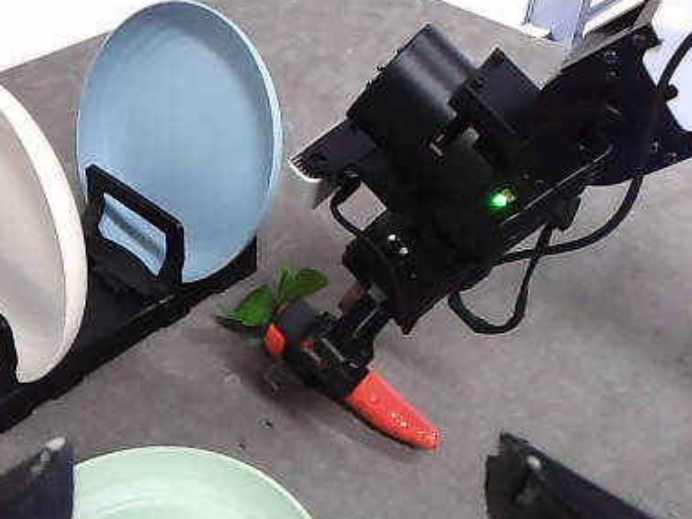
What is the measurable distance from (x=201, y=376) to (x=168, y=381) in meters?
0.023

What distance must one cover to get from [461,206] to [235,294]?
9.96 inches

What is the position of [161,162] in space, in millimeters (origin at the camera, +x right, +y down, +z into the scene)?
(-140, -73, 621)

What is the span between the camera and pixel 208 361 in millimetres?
573

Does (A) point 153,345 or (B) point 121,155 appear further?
(B) point 121,155

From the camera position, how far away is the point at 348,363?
0.514 m

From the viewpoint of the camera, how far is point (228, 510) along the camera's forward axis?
0.470m

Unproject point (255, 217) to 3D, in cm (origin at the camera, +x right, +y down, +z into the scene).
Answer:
(-6.1, -2.8, 55.9)

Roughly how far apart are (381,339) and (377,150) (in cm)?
20.6

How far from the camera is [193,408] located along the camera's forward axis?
539 mm

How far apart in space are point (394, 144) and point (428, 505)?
22.1 centimetres

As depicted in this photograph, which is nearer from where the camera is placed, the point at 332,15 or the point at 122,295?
the point at 122,295

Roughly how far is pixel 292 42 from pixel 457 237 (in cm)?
58.4

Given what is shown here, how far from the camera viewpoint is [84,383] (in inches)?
21.60

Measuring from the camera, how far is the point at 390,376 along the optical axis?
57.5cm

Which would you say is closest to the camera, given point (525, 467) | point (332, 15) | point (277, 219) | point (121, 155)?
point (525, 467)

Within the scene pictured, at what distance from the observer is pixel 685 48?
361 mm

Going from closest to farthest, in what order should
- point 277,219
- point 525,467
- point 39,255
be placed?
point 525,467 → point 39,255 → point 277,219

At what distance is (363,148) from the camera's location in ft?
1.410

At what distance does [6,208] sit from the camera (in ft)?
1.661

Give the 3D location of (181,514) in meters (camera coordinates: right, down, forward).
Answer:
(-0.096, 0.149, 0.470)

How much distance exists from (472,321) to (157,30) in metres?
0.311

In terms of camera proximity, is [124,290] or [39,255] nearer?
[39,255]
